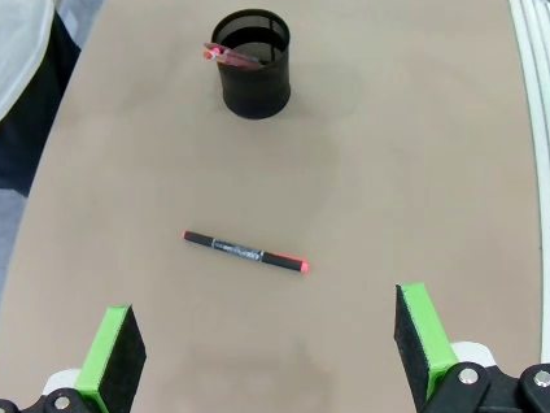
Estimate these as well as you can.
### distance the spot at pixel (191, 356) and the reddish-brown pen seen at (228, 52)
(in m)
0.305 metres

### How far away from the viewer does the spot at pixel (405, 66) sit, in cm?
56.7 centimetres

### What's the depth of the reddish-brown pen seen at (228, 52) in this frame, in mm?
441 millimetres

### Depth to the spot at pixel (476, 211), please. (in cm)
50.0 centimetres

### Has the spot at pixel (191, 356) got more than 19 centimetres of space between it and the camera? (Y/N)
Y

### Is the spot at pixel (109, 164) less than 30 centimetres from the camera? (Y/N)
N

